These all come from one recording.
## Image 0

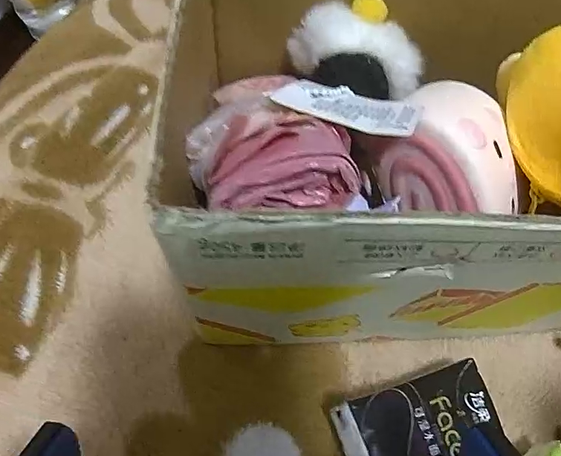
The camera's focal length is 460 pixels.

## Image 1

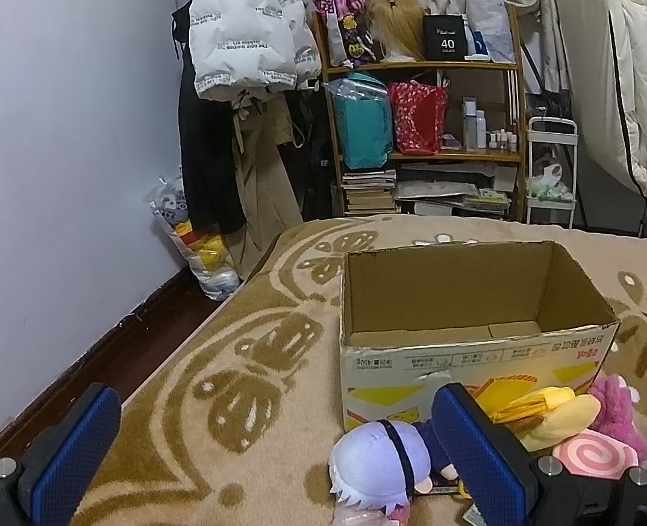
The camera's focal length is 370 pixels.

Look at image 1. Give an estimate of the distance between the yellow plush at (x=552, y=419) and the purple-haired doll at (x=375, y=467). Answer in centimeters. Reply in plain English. Straight-line distance, the yellow plush at (x=552, y=419) to the purple-haired doll at (x=375, y=467): 13.1 cm.
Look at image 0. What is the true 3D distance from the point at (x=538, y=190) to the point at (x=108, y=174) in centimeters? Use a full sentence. The vector from the point at (x=538, y=190) to the point at (x=108, y=174) has a length of 21.6 cm.
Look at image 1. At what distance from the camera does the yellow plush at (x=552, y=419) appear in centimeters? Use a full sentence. The photo places the yellow plush at (x=552, y=419) at a depth of 20.9 cm.
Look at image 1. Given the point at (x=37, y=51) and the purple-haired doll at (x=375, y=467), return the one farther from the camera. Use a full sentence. As for the point at (x=37, y=51) and the purple-haired doll at (x=375, y=467), the farther away is the point at (x=37, y=51).
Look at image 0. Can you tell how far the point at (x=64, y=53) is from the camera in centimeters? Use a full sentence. Seen from the camera, the point at (x=64, y=53) lies at a depth of 32.2 cm.
